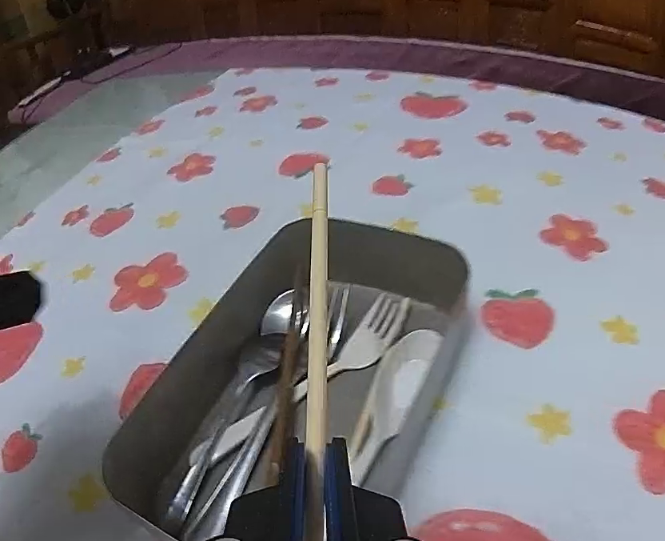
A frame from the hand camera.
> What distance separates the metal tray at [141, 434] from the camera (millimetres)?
221 mm
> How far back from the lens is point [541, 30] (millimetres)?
1047 mm
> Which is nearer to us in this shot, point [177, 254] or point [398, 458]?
point [398, 458]
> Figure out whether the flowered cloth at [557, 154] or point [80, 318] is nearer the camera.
point [80, 318]
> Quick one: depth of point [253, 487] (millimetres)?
232 mm
